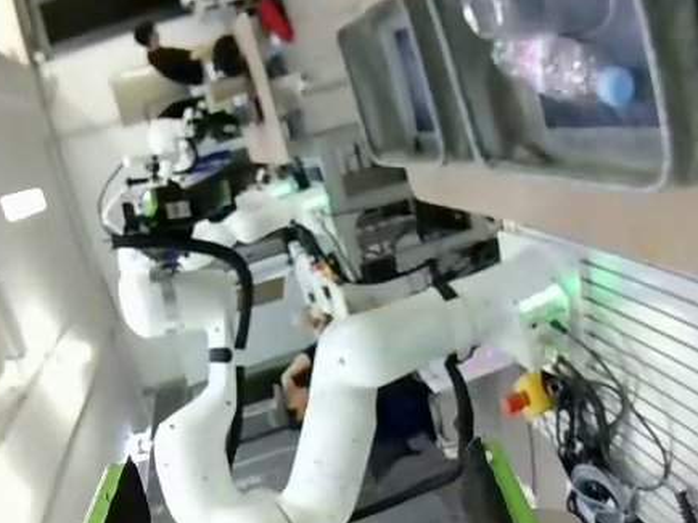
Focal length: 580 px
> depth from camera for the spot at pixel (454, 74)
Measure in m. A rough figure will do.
0.59 m
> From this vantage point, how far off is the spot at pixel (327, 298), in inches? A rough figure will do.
107 in
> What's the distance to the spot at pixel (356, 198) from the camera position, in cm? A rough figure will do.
242 cm
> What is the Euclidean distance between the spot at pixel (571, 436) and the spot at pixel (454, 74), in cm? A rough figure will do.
66 cm
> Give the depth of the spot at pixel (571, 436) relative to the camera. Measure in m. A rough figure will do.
0.94 m
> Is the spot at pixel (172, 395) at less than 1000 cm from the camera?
yes
